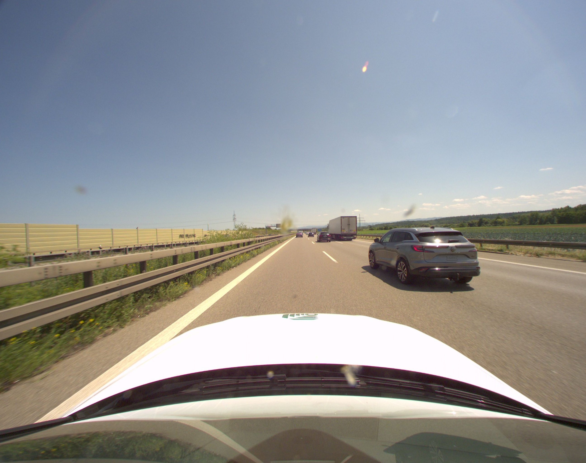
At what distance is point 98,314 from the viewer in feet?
11.8

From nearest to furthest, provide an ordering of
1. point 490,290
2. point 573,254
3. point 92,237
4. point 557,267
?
point 490,290 → point 557,267 → point 573,254 → point 92,237

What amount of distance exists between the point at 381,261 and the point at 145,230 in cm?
4419

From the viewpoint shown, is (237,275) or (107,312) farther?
(237,275)

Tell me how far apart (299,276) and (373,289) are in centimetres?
266

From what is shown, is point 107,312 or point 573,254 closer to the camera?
point 107,312

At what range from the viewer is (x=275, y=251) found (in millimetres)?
18535

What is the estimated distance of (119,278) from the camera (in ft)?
15.7

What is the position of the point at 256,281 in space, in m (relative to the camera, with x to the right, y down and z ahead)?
(-1.32, 1.63, 7.07)

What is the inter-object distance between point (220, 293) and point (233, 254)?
16.7ft

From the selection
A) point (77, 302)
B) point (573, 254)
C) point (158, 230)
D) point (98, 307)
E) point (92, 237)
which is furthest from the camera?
point (158, 230)

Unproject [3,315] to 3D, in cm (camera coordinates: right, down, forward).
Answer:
(-320, 92, 240)

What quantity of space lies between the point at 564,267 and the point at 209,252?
14.1 metres

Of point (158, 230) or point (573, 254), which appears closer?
point (573, 254)

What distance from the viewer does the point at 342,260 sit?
38.0 ft

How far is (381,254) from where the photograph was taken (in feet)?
26.0

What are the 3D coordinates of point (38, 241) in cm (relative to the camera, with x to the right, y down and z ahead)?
(-2786, 124, 2364)

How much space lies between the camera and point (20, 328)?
251cm

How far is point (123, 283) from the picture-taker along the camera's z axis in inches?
158

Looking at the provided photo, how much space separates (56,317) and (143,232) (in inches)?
1724

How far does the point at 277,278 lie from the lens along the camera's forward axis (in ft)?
24.0

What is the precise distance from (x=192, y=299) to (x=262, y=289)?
67.8 inches

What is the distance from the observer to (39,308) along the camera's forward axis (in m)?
2.70
